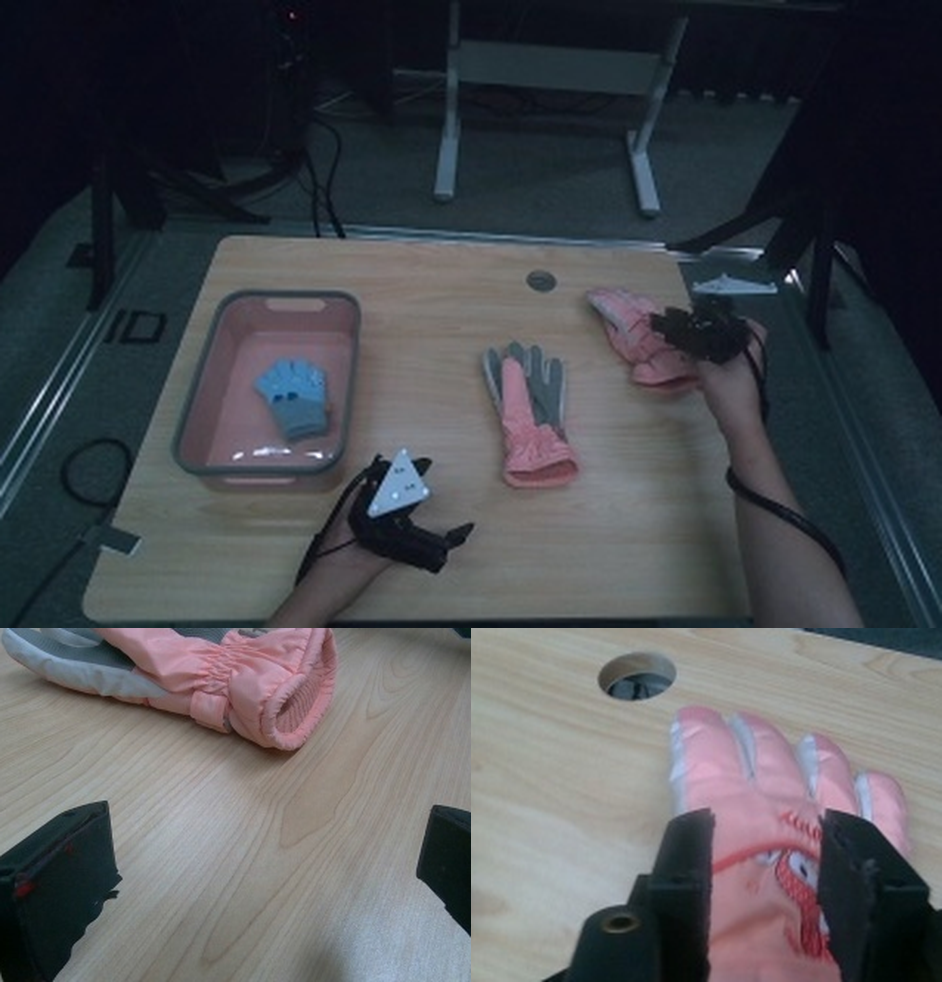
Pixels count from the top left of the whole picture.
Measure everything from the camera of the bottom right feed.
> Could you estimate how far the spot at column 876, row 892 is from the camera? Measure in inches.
About 3 inches.
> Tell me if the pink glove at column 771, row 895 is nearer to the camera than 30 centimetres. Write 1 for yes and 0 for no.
1
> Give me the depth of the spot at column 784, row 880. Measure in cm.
Maybe 15 centimetres.
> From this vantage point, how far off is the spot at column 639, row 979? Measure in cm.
Somewhere near 6 centimetres.
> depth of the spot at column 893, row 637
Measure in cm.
133 centimetres or so.
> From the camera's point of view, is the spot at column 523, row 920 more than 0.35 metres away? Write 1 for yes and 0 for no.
0
